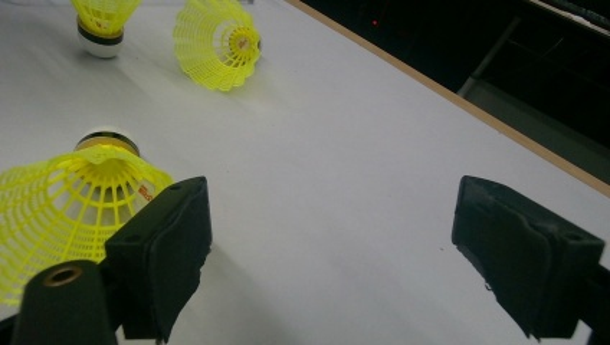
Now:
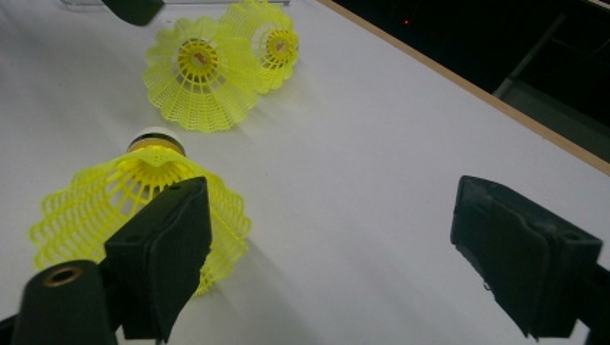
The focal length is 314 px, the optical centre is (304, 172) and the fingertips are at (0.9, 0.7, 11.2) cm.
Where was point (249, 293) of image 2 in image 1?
[214, 295]
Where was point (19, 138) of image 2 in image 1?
out of view
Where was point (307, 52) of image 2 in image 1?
[272, 50]
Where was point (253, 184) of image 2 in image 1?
[214, 183]
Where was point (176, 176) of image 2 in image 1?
[129, 176]
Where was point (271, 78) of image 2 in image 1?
[233, 75]
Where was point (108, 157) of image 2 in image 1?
[47, 156]
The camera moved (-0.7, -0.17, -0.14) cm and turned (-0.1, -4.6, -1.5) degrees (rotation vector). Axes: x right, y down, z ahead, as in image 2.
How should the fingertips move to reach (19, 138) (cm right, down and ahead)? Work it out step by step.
In image 1: out of view, so can't triangulate
Depth ≈ 15.7 cm
Right of the camera ≈ -14.4 cm
Down from the camera ≈ -1.7 cm
Offset = (right, down, depth) - fingertips = (-14.4, -1.7, 15.7) - (0.9, 0.7, 11.2) = (-15.3, -2.4, 4.5) cm
If I closed now, would that point be between the fingertips? no
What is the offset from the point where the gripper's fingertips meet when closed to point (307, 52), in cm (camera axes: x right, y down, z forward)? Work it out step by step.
In image 1: (272, 50)
Lens distortion: small
Without the rotation = (272, 50) rotated by (0.1, 4.6, 1.5) degrees = (300, 49)
Parallax in x = 300 - 307 = -7 px, too small to triangulate
Depth ≈ 31.9 cm
Right of the camera = (x - centre x) · depth / focal length = (307 - 304) · 31.9 / 314 = 0.3 cm
Down from the camera = (y - centre y) · depth / focal length = (52 - 172) · 31.9 / 314 = -12.2 cm
Offset = (right, down, depth) - fingertips = (0.3, -12.2, 31.9) - (0.9, 0.7, 11.2) = (-0.6, -12.9, 20.7) cm
If I closed now, would that point be between the fingertips? no
